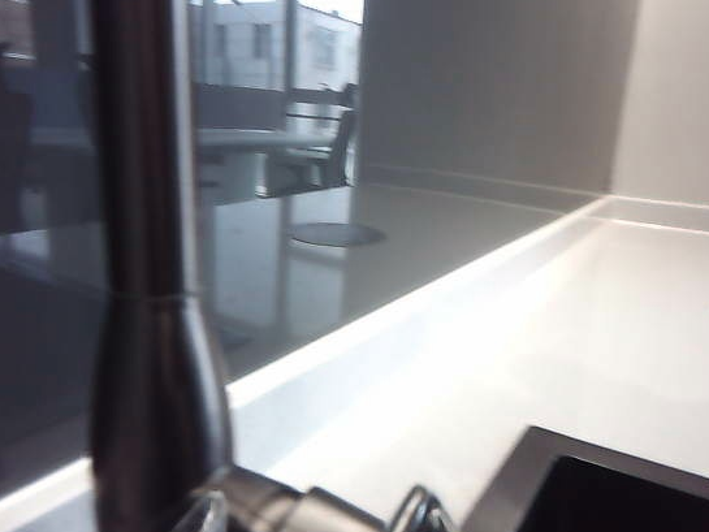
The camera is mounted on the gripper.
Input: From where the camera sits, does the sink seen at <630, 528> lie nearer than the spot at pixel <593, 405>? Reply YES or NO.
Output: YES
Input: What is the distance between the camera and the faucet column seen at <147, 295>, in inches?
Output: The estimated depth of the faucet column seen at <147, 295> from the camera is 6.3 inches.
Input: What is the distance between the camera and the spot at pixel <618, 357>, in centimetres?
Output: The spot at pixel <618, 357> has a depth from the camera of 53.2 centimetres.
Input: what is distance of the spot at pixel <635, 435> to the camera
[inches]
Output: The camera is separated from the spot at pixel <635, 435> by 15.5 inches.
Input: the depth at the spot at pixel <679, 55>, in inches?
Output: The distance from the camera to the spot at pixel <679, 55> is 45.6 inches.
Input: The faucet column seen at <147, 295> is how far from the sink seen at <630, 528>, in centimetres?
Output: The actual distance between the sink seen at <630, 528> and the faucet column seen at <147, 295> is close to 30.1 centimetres.
